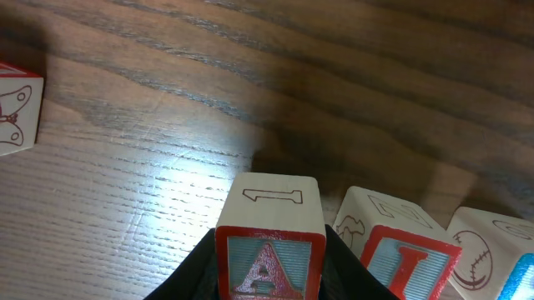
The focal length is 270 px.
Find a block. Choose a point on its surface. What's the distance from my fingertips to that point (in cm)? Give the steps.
Where the fingertips would meet: at (264, 248), depth ≈ 9.5 cm
Block: at (269, 230), depth ≈ 7.1 cm
Ahead = object depth − fingertip depth = 7.1 − 9.5 = -2.4 cm
Right of the fingertips ≈ 0.2 cm
Down from the fingertips ≈ -1.3 cm
Distance = √(ahead² + right² + down²) = √((-2.4)² + 0.2² + (-1.3)²) = 2.7 cm
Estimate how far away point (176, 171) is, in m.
0.112
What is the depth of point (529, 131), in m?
0.101
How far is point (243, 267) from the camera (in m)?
0.074
